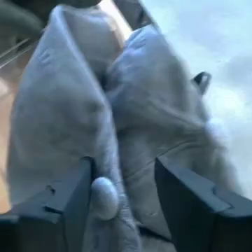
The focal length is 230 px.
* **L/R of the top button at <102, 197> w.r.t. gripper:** Left
